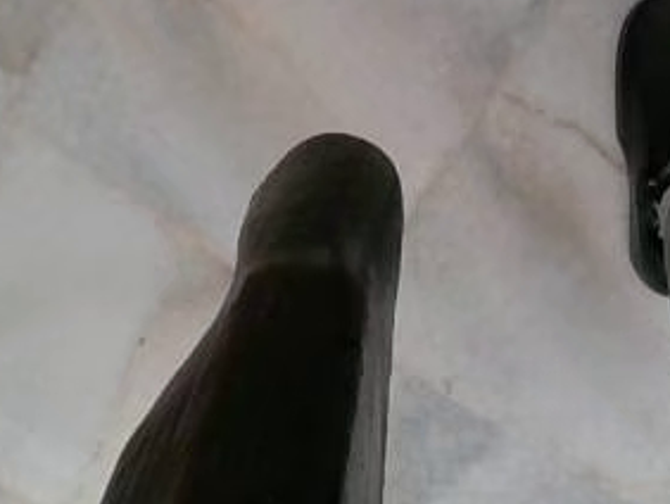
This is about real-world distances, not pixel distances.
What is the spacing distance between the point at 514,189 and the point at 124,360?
0.302m

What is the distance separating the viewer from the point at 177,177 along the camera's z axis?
2.216 ft

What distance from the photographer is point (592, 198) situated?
2.043 ft

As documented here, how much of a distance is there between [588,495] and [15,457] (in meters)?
0.415

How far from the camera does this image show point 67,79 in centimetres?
67.2

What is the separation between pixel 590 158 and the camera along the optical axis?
61.7 centimetres

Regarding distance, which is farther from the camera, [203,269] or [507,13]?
[203,269]

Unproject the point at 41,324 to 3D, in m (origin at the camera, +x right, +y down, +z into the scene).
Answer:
(-0.205, 0.049, 0.722)

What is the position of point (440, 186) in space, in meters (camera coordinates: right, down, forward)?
(0.071, -0.044, 0.642)

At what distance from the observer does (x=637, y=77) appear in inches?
22.75

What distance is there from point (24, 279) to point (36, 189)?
0.066 meters

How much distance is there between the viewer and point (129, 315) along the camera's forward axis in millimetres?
707

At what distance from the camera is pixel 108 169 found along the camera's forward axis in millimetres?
683

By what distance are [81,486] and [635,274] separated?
428 millimetres

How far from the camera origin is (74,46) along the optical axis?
2.183ft

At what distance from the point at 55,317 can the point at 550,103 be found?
37.8cm

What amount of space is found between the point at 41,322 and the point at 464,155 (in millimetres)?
324

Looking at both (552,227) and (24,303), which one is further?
(24,303)

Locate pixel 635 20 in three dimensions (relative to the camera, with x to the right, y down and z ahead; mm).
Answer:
(190, -147, 584)

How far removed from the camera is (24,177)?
696 mm
